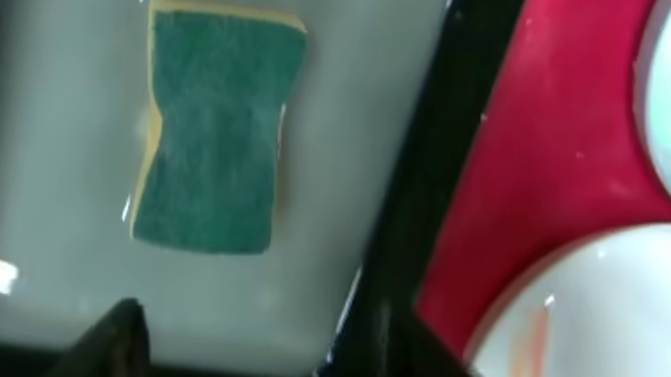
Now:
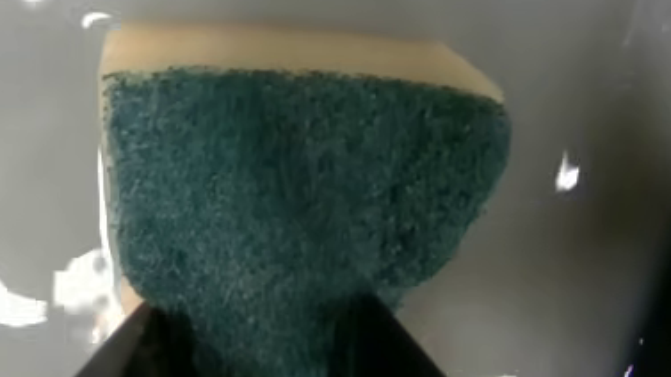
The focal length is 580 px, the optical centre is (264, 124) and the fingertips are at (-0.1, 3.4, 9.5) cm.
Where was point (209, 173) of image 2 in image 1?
[191, 57]
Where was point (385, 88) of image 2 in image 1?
[259, 26]
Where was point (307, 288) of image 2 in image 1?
[224, 104]
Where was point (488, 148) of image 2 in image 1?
[298, 48]
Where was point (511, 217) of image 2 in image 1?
[324, 90]
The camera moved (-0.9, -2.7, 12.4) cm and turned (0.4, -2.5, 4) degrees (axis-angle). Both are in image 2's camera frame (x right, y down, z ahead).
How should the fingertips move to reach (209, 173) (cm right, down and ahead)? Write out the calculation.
In image 1: (191, 57)
Lens distortion: small
Corrected for the turn = (191, 57) rotated by (-0.4, 2.5, -4) degrees = (212, 66)
Disparity in y = 66 - 173 = -107 px
Pixels from centre = 66 - 124 = -58 px
Depth = (focal length · move down - pixels from centre · move ahead) / disparity = (580 · (-2.7) - (-58) · 12.4) / (-107) = (-1566 - (-719.2)) / (-107) = -846.8 / (-107) = 7.9 cm
Right of the camera = (x - centre x) · depth / focal length = (209 - 264) · 7.9 / 580 = -0.7 cm
Down from the camera = (y - centre y) · depth / focal length = (173 - 124) · 7.9 / 580 = 0.7 cm
From the fingertips = (right, down, depth) - fingertips = (-0.7, 0.7, 7.9) - (-0.1, 3.4, 9.5) = (-0.6, -2.7, -1.6) cm
Would the fingertips close on that exact spot? no
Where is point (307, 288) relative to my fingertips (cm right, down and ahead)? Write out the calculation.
In image 1: (224, 104)
Lens distortion: small
Corrected for the turn = (224, 104) rotated by (-0.4, 2.5, -4) degrees = (248, 110)
Disparity in y = 110 - 288 = -178 px
Pixels from centre = 110 - 124 = -14 px
Depth = (focal length · move down - pixels from centre · move ahead) / disparity = (580 · (-2.7) - (-14) · 12.4) / (-178) = (-1566 - (-173.6)) / (-178) = -1392.4 / (-178) = 7.8 cm
Right of the camera = (x - centre x) · depth / focal length = (307 - 264) · 7.8 / 580 = 0.6 cm
Down from the camera = (y - centre y) · depth / focal length = (288 - 124) · 7.8 / 580 = 2.2 cm
From the fingertips = (right, down, depth) - fingertips = (0.6, 2.2, 7.8) - (-0.1, 3.4, 9.5) = (0.7, -1.2, -1.7) cm
Would the fingertips close on that exact spot? maybe
